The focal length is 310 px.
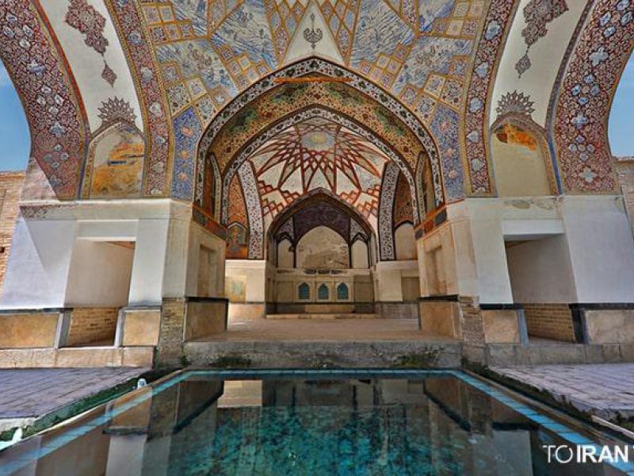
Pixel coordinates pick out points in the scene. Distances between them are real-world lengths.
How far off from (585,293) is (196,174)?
20.1ft

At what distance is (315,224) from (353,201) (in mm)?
2765

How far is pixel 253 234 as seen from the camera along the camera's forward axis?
39.3 feet

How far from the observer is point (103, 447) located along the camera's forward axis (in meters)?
1.86

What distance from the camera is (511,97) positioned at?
4937mm

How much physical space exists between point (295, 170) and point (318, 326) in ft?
19.3

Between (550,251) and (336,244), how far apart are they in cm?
956

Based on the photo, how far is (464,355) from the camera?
432cm

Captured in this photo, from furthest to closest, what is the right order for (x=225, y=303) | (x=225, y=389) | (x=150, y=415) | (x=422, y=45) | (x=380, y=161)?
1. (x=380, y=161)
2. (x=225, y=303)
3. (x=422, y=45)
4. (x=225, y=389)
5. (x=150, y=415)

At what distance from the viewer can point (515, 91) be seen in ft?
16.1

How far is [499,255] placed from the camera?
455 cm

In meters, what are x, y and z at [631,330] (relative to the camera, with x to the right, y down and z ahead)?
(4.27, 1.26, 4.19)

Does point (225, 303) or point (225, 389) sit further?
point (225, 303)

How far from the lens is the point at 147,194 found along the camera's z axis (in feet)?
16.1

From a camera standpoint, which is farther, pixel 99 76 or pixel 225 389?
pixel 99 76

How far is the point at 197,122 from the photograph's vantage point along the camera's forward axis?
528 centimetres

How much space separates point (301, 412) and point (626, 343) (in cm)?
459

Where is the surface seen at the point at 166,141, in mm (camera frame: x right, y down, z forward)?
(-2474, -1586, 5140)

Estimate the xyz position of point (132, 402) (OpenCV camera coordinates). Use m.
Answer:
(-1.65, 1.47, 2.79)

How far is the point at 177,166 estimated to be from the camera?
509 centimetres

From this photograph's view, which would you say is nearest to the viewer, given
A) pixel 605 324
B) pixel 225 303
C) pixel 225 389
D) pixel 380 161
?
pixel 225 389

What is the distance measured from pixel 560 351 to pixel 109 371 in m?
5.80

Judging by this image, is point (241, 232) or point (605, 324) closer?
point (605, 324)
